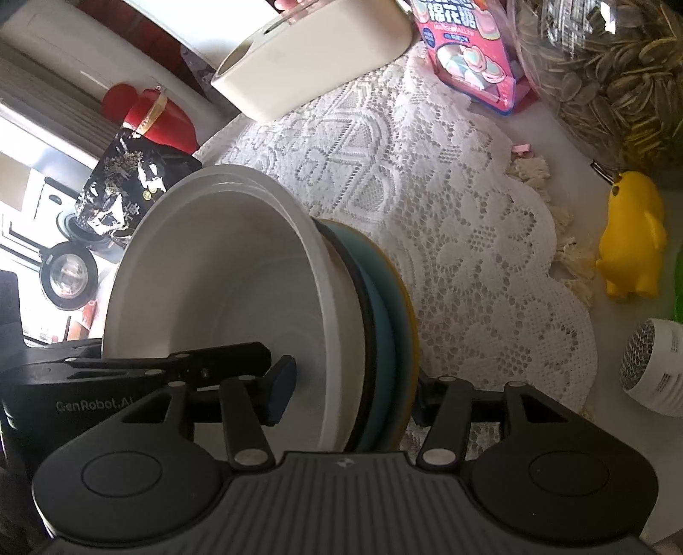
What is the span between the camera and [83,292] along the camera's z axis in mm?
1850

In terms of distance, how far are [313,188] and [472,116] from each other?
153mm

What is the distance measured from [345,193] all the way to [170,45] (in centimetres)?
185.0

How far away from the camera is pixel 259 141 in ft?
1.250

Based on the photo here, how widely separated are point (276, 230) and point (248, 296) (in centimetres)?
4.2

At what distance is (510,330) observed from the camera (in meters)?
0.150

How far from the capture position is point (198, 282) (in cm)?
15.0

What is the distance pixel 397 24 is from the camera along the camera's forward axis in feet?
0.814

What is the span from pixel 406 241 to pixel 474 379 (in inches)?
3.91

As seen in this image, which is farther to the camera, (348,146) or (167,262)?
(348,146)

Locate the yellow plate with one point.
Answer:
(408,342)

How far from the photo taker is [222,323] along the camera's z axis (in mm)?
160

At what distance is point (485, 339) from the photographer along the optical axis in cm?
15.7

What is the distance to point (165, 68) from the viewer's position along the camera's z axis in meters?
1.257

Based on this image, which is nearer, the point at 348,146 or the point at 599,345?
the point at 599,345

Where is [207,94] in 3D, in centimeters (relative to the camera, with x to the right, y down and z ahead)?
(-83.3, -116.9, 153.6)

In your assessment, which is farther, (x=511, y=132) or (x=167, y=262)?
(x=511, y=132)

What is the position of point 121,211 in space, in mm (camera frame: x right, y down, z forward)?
(-387, -132, 442)
